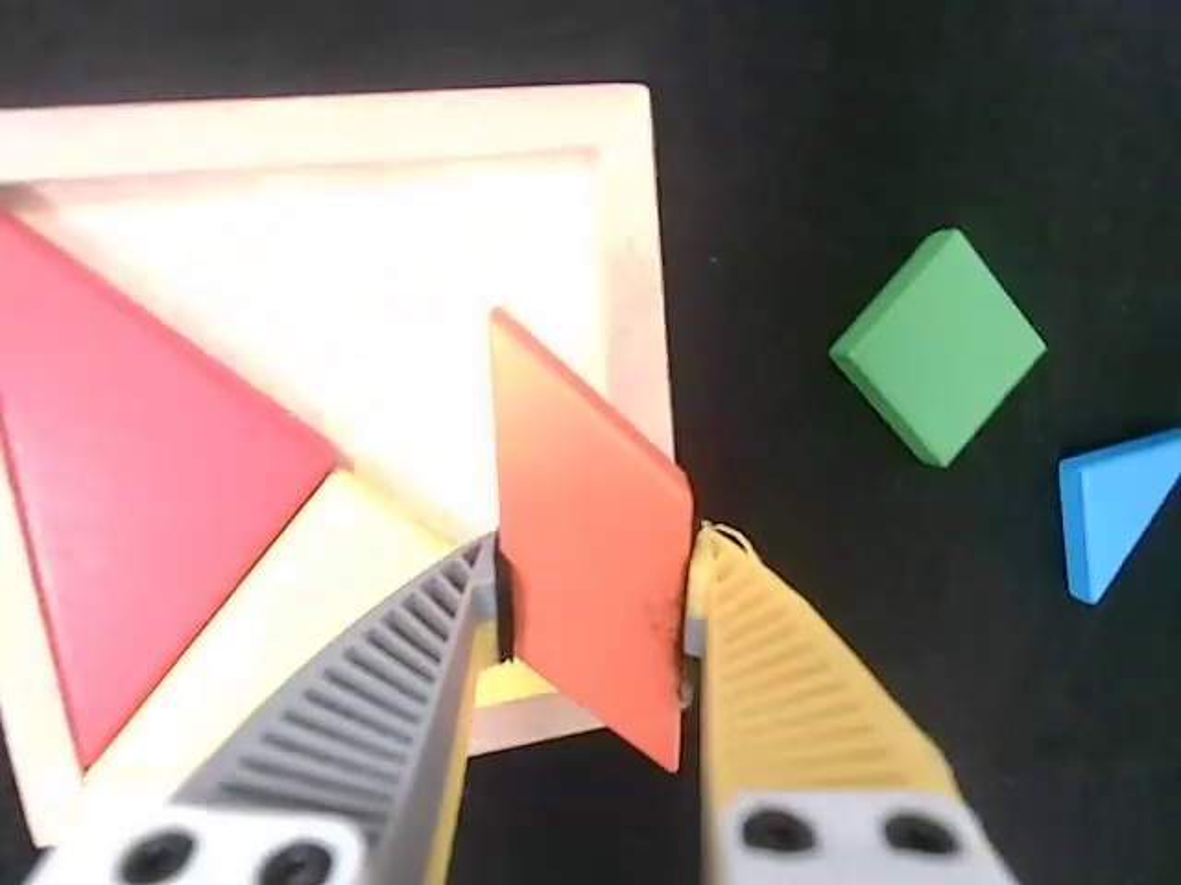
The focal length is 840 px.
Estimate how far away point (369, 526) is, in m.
0.16
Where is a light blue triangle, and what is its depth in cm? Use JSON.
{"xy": [1108, 509], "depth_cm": 19.2}
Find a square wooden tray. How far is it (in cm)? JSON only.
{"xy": [630, 240], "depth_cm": 15.9}
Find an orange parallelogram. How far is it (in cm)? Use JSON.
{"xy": [584, 483], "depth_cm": 12.7}
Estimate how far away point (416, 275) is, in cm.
15.3
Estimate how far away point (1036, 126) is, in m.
0.18
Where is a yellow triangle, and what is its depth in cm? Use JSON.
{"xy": [353, 561], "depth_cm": 15.4}
